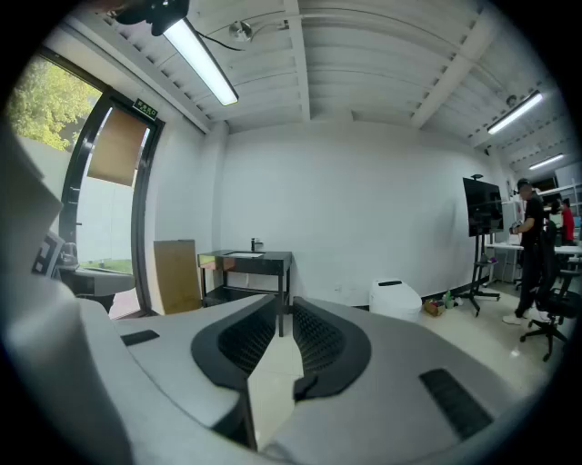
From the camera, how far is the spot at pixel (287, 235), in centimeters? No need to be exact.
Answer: 179 centimeters
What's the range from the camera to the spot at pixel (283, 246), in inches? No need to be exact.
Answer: 71 inches
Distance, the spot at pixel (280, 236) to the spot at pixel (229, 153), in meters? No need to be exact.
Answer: 1.61 meters
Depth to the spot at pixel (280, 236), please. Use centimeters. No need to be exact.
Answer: 181 centimeters
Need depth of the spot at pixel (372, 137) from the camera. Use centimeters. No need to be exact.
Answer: 161 centimeters
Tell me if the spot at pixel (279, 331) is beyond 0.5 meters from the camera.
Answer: Yes
